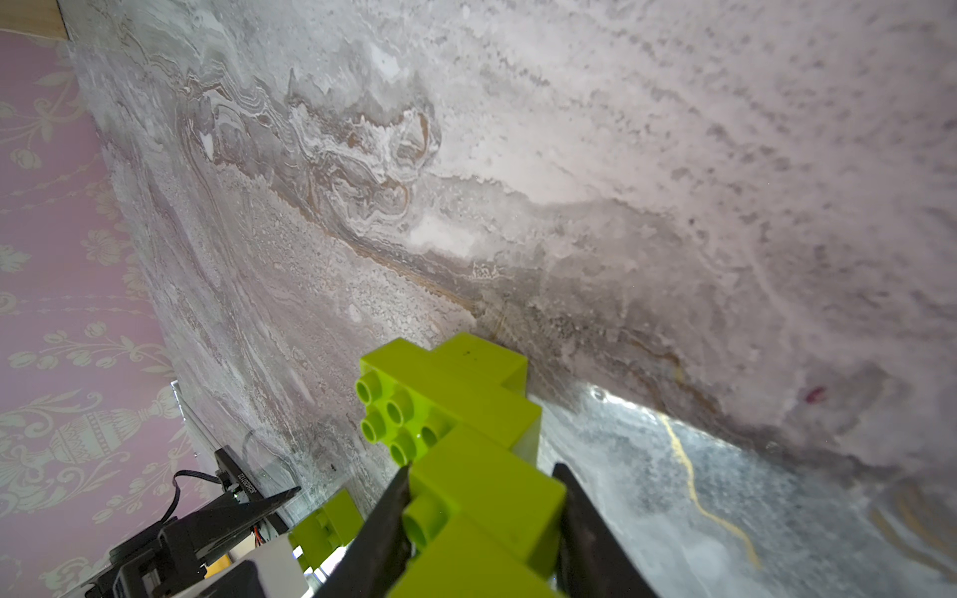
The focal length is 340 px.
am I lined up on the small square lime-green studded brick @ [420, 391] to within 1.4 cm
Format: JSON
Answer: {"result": false}
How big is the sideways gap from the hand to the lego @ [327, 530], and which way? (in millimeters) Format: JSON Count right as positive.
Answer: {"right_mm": -116}
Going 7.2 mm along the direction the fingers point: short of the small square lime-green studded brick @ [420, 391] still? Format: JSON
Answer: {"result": true}
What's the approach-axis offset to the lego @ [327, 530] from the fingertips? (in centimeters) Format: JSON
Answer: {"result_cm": 8.8}
